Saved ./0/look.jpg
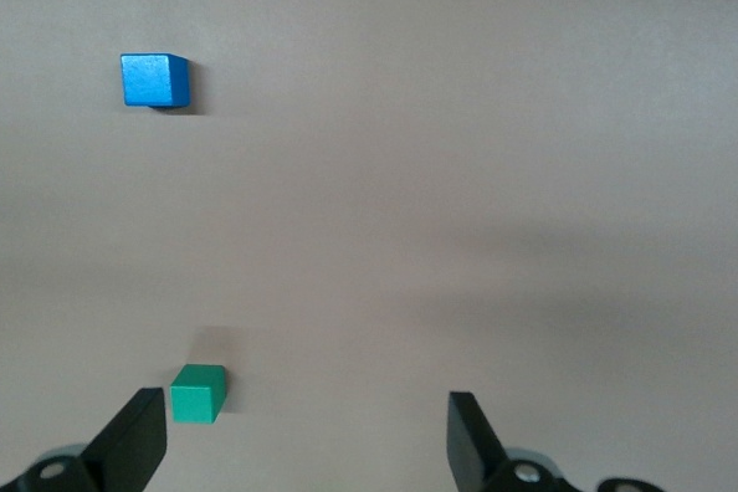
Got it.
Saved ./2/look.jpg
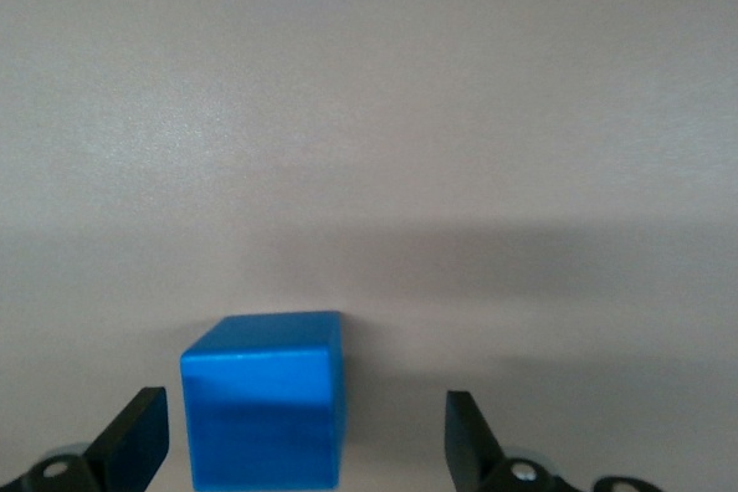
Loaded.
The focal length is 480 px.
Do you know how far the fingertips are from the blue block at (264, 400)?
roughly 17 millimetres

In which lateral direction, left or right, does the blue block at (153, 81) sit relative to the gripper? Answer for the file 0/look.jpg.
left

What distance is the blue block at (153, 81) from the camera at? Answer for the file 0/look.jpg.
roughly 472 millimetres

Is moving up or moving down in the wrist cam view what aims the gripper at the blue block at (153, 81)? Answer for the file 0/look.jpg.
up

